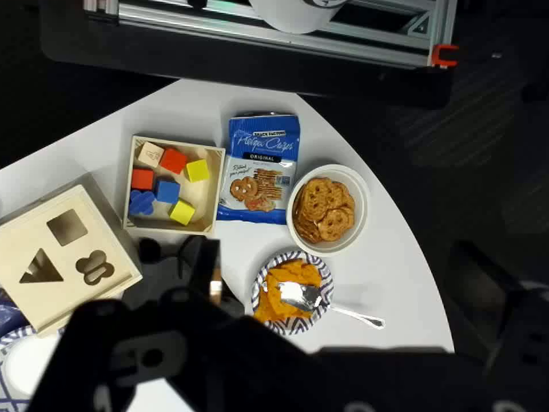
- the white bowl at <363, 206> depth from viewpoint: 0.73 m
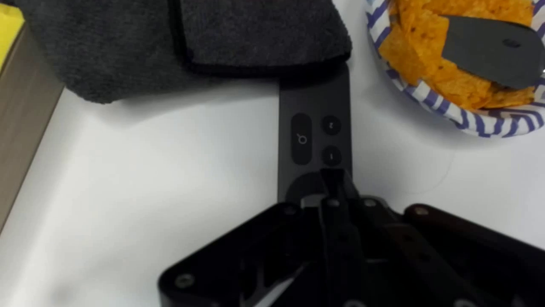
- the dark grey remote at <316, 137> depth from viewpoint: 0.19 m
